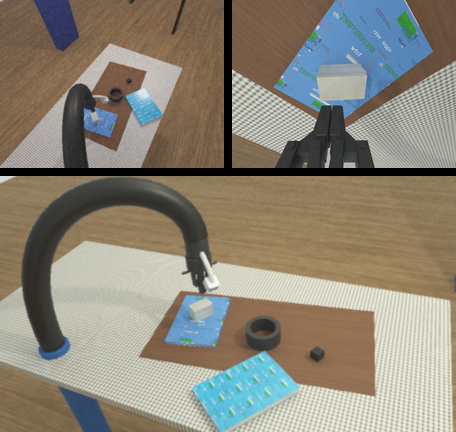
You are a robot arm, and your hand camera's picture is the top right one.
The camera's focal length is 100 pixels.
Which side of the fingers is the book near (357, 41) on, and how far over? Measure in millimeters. My estimate is 31 mm right.
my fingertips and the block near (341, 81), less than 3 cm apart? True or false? false
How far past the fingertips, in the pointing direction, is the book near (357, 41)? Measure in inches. About 3.9 in along the axis.
